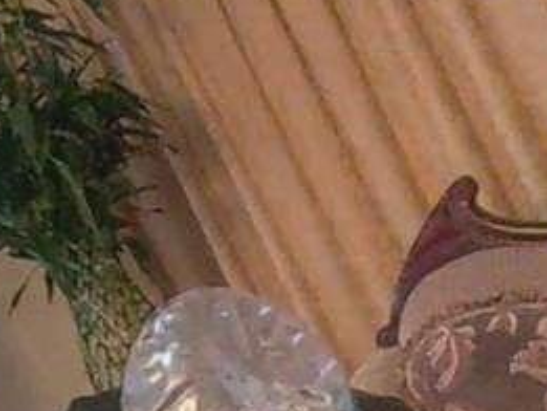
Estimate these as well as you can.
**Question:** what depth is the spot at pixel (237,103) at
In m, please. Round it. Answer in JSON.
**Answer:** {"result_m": 2.69}

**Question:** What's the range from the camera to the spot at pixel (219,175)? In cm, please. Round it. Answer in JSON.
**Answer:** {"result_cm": 277}

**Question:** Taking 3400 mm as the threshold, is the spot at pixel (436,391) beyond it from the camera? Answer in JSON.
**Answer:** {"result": false}

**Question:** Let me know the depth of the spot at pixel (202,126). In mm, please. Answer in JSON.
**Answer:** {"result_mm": 2756}

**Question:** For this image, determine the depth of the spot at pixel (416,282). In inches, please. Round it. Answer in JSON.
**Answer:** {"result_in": 76}

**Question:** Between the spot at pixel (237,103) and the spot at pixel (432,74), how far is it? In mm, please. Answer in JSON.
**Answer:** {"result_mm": 652}

